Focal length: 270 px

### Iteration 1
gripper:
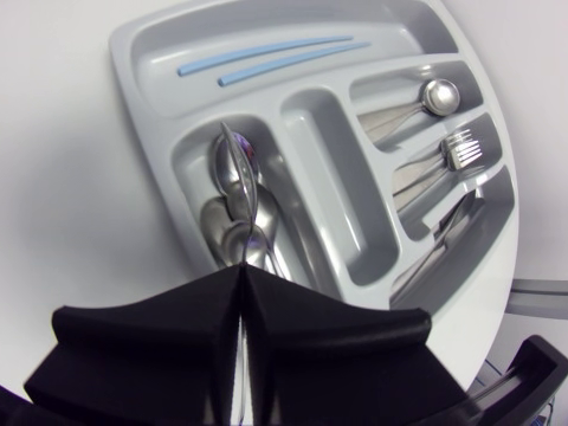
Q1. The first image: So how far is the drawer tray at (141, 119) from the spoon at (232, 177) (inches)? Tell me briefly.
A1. ~2.6 in


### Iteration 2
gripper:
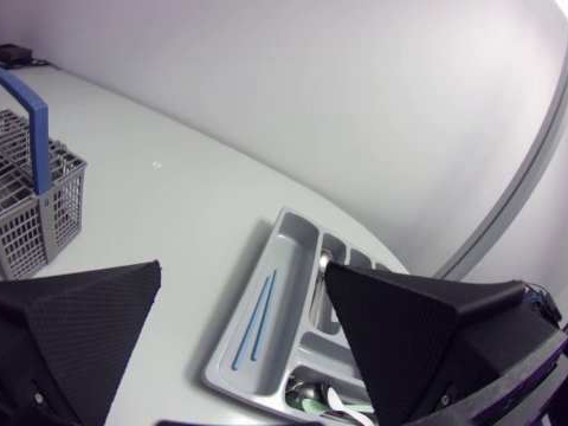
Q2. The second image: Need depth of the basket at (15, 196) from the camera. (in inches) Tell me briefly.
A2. Maybe 6.4 in.

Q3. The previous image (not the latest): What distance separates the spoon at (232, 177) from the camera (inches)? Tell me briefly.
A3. 6.3 in.

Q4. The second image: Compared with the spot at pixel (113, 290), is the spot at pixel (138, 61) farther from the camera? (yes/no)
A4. yes

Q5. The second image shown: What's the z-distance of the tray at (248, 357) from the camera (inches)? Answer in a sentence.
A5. That's 11.9 in.

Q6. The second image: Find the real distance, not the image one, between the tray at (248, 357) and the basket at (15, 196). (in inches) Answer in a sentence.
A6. I'd say 12.8 in.

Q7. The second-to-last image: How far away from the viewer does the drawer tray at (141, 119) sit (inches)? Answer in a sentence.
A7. The depth is 4.9 in.

